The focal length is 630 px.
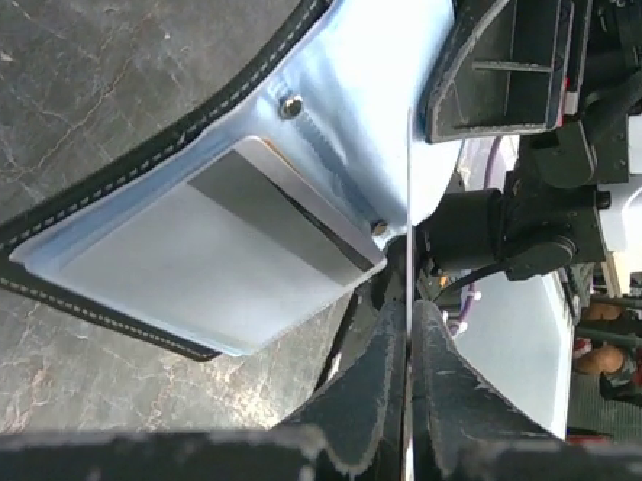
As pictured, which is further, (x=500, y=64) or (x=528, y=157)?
(x=528, y=157)

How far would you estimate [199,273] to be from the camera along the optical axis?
0.538 ft

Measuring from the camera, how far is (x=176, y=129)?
0.137 meters

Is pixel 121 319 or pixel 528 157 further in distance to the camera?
pixel 528 157

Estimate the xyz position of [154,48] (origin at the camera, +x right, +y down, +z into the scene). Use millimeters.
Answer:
(-70, -83, 283)

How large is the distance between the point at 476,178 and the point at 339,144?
485mm

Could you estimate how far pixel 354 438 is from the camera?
0.236ft

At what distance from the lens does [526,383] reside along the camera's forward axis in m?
0.732

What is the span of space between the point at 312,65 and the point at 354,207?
48mm

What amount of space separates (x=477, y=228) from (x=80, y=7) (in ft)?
0.988

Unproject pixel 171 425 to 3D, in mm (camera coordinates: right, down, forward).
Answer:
(-61, 77, 273)

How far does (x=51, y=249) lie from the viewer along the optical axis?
5.71 inches

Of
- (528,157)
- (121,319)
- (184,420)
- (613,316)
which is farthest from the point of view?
(613,316)

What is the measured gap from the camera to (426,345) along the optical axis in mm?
108

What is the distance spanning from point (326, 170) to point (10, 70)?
0.130 meters

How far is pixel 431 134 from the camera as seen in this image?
0.182 meters

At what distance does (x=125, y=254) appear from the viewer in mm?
149

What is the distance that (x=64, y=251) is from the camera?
0.476 feet

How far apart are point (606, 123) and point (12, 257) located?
0.296 meters

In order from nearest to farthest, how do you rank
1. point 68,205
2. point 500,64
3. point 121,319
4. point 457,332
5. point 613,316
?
1. point 68,205
2. point 121,319
3. point 500,64
4. point 457,332
5. point 613,316

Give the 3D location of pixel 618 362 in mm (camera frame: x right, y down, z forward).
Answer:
(1700, 705, 3379)

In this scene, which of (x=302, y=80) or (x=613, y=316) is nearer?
(x=302, y=80)

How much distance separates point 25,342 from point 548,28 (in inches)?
8.40
